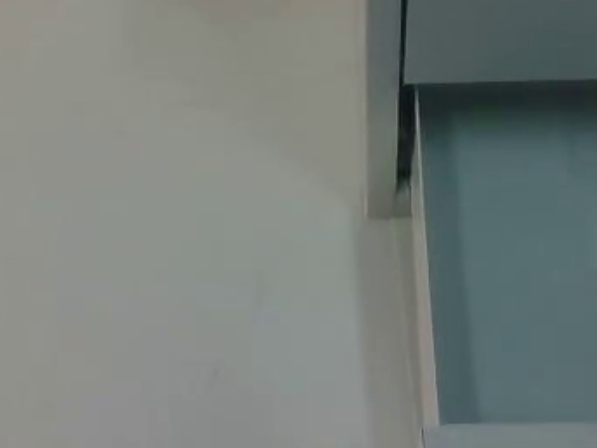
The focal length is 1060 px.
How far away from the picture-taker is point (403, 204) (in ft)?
1.832

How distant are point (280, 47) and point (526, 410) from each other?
28.0cm

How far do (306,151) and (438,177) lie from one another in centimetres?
8.4

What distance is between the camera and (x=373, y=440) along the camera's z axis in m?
0.484

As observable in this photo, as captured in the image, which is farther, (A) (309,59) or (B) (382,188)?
(A) (309,59)

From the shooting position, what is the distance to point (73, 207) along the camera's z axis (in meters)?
0.578

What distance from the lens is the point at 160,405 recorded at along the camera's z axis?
1.644 feet

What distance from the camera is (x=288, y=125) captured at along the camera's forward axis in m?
0.610

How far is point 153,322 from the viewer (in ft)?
1.740

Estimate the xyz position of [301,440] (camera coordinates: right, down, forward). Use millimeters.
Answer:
(1, 99, 486)

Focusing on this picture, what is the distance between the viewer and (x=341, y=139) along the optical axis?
60.1 cm

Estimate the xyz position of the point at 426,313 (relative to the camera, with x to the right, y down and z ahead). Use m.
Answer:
(0.058, 0.041, 0.483)

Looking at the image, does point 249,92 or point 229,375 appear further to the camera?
point 249,92

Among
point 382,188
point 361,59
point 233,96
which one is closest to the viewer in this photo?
point 361,59

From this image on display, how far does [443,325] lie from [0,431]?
0.210 meters

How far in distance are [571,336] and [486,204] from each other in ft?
0.271

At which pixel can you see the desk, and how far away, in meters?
[70,282], 0.547 meters

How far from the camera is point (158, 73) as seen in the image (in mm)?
640
